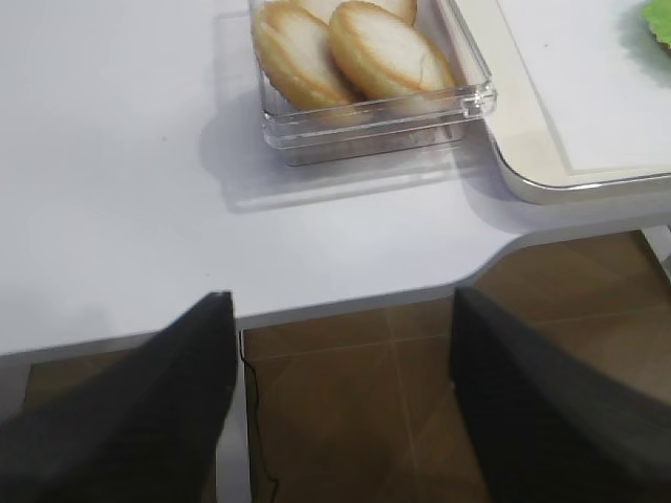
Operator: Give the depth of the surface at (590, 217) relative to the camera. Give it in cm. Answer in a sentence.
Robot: It's about 30.3 centimetres away.
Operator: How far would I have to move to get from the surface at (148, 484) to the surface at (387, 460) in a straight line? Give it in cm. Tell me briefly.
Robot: Looks like 98.1 centimetres.
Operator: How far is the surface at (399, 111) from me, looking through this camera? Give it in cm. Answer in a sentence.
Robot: I'd estimate 29.4 centimetres.
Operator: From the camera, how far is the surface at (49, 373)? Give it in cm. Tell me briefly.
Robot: About 104.4 centimetres.
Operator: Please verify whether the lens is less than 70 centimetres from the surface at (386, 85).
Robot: Yes.
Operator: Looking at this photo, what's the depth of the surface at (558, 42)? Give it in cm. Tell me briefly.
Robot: Roughly 38.5 centimetres from the viewpoint.
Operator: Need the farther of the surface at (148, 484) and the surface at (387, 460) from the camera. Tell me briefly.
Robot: The surface at (387, 460), I'd say.
